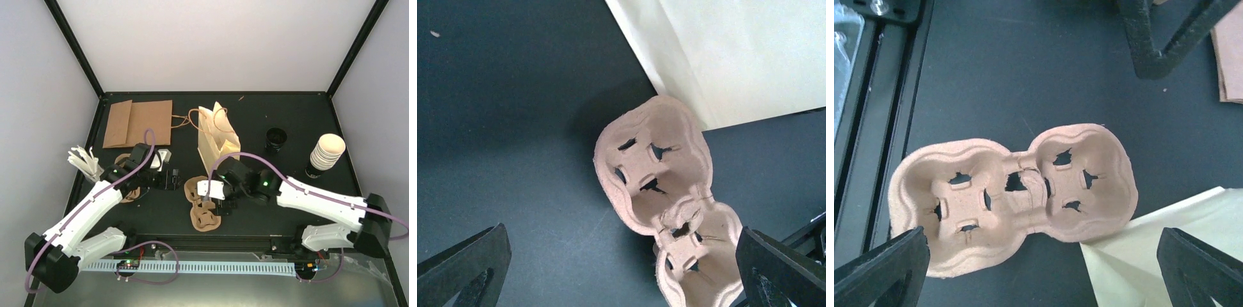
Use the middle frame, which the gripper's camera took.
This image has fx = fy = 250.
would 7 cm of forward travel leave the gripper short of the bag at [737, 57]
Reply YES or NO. YES
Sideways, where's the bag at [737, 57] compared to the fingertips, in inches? The left-right offset of the bag at [737, 57] with respect to the end effector is 3.2 in to the right.
